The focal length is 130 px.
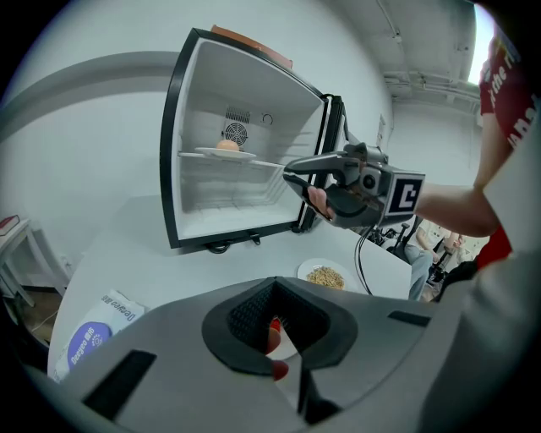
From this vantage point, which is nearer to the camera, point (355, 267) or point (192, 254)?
point (192, 254)

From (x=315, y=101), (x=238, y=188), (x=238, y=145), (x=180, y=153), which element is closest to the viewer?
(x=180, y=153)

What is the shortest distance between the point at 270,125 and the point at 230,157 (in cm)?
32.7

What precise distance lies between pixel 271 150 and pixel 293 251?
41.9 cm

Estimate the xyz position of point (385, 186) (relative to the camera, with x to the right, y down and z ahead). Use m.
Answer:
(0.133, -0.034, 0.119)

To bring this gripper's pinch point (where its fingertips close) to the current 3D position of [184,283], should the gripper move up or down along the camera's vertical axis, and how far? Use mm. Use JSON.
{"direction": "down", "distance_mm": 90}

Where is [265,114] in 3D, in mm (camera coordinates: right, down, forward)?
(-29, -404, 432)

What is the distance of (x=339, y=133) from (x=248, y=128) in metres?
0.323

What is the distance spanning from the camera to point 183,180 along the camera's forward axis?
14.69 inches

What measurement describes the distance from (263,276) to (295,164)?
246mm

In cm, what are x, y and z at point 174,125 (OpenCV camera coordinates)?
(-16.9, -15.5, 16.1)

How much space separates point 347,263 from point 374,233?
6.337 ft

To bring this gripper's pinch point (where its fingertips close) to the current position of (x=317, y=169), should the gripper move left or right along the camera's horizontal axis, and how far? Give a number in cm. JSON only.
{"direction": "right", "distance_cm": 5.7}

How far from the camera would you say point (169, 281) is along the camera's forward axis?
209mm

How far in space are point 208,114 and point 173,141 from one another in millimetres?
256

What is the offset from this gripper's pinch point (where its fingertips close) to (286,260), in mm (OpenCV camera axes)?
(30, 72, 228)

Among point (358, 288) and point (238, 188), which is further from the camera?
point (238, 188)

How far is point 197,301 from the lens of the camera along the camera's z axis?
63 millimetres

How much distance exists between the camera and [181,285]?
21.1 cm

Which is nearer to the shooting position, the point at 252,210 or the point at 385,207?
the point at 385,207

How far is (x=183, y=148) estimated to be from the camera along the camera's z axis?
331mm

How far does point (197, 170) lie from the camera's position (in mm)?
389

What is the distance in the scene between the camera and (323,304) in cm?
6.3

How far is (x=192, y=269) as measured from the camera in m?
0.254

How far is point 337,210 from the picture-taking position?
0.146m

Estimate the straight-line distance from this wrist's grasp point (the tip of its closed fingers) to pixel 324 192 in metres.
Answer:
0.111

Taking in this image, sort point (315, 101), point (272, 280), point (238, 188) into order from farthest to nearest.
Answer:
point (238, 188), point (315, 101), point (272, 280)
